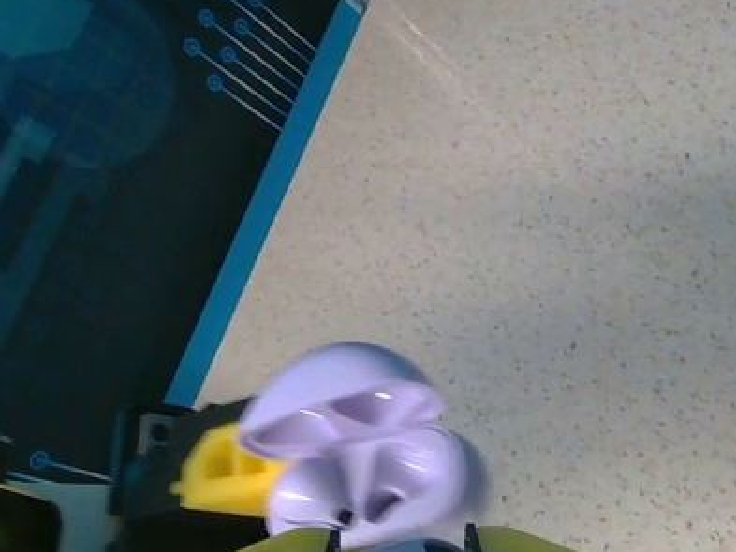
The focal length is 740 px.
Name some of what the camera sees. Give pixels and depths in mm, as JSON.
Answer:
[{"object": "open case", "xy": [362, 464], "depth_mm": 155}]

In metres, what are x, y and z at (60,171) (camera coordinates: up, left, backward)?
(0.100, 0.294, -0.712)

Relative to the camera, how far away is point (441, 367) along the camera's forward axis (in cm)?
53.1

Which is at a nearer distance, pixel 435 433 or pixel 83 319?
pixel 435 433

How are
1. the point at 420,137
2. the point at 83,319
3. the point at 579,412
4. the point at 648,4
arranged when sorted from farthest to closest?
the point at 83,319, the point at 420,137, the point at 648,4, the point at 579,412

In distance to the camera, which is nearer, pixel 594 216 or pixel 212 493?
pixel 212 493

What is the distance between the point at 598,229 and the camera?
1.602 ft

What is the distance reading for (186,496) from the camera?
18.9 cm

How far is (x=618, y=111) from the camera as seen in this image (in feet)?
1.706

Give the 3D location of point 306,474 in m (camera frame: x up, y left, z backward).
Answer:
(-0.043, 0.013, -0.157)

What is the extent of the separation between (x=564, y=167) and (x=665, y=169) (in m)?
0.080

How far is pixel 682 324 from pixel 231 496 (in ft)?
1.056

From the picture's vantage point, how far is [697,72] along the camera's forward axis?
19.17 inches

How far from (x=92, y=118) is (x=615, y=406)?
564 mm

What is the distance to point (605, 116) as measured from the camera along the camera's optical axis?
0.526m

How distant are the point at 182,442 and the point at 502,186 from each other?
1.367 ft

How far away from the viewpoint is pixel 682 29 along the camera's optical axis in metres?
0.512

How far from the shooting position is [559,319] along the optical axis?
479mm
